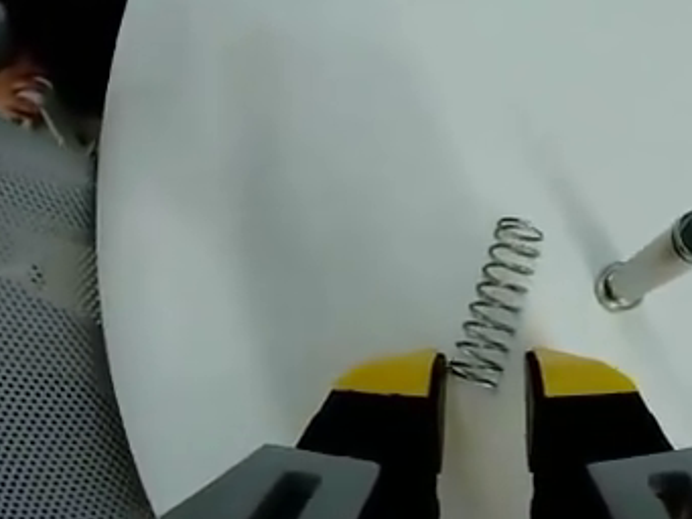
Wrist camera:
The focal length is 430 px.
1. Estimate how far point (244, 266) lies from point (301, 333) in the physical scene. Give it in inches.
roughly 1.3 inches
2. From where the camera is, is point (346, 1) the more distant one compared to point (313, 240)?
Yep
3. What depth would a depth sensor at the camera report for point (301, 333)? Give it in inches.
Around 5.7 inches.
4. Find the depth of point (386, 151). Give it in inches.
Roughly 6.1 inches from the viewpoint.
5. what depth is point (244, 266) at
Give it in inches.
6.2 inches.
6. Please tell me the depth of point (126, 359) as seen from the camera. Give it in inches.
Estimated at 6.4 inches.
